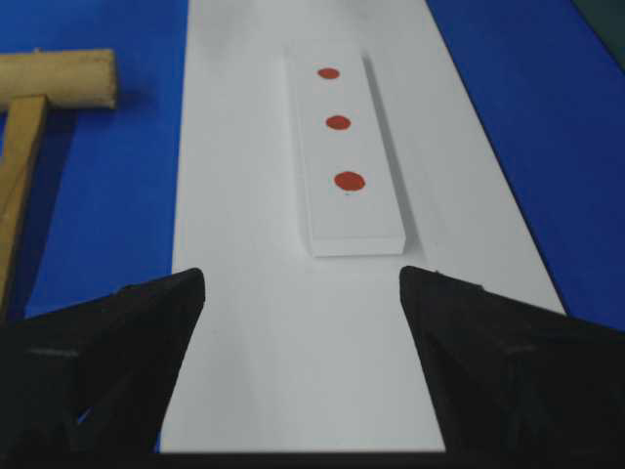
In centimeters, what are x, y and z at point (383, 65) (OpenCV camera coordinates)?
(6.2, -14.9, 53.0)

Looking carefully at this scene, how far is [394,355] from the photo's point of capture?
0.34 metres

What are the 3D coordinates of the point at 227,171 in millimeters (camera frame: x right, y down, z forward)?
(-56, -50, 438)

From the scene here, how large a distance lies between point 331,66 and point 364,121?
74mm

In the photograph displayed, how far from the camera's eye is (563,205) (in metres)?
0.42

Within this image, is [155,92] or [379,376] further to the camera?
[155,92]

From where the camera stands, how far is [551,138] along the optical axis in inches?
18.53

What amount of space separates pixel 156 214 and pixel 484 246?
0.21 metres

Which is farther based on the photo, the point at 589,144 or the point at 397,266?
the point at 589,144

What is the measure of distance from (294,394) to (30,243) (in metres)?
0.19

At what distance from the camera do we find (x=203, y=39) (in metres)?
0.55

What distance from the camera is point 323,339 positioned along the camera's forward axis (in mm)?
347

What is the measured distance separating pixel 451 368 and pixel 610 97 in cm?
45.4

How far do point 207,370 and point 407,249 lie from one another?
0.14m

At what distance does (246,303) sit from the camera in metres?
0.36

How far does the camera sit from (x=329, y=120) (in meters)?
0.45

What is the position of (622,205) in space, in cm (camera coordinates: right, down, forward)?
(21.0, -2.6, 42.5)

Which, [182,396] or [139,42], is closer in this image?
[182,396]

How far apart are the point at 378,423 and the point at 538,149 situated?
25.4 cm

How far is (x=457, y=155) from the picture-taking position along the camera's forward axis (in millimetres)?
455

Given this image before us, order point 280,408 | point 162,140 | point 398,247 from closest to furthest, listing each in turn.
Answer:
1. point 280,408
2. point 398,247
3. point 162,140

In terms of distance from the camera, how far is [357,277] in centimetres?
37.6

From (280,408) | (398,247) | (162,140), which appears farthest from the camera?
(162,140)
